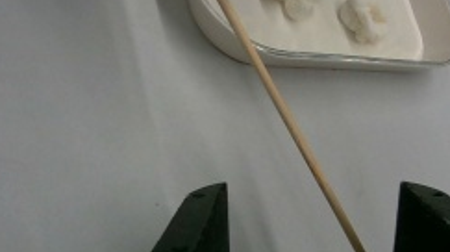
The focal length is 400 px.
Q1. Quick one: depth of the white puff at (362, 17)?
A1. roughly 0.180 m

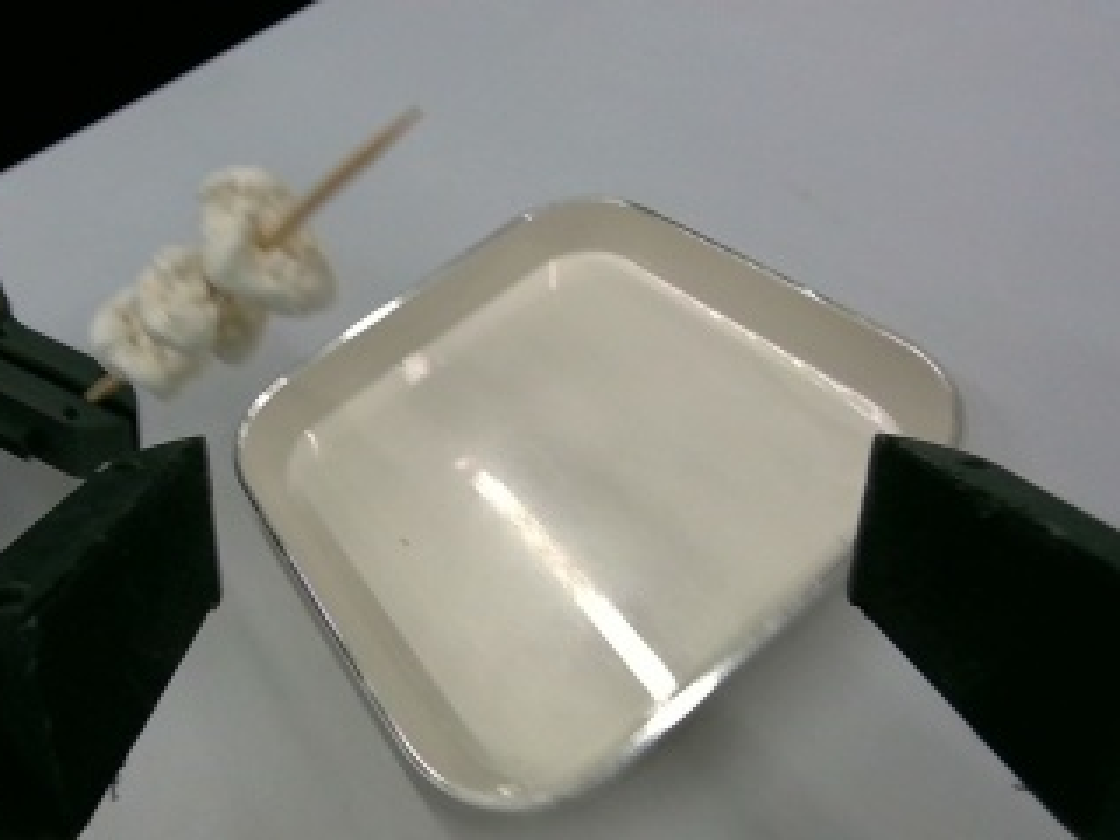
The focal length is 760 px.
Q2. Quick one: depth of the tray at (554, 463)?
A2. roughly 0.207 m

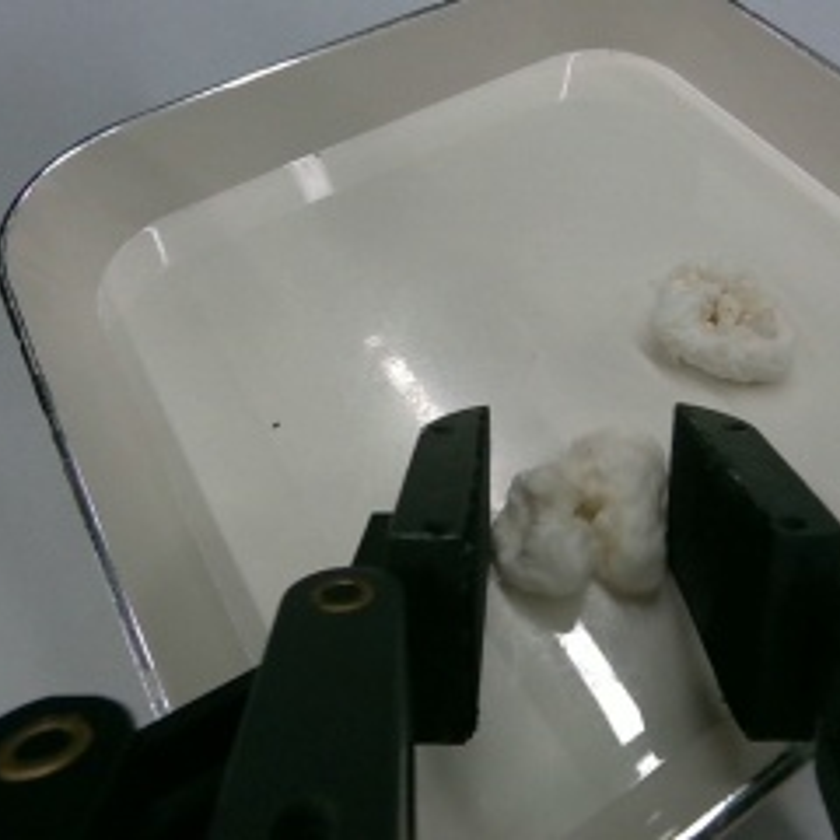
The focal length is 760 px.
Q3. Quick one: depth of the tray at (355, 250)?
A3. roughly 0.145 m

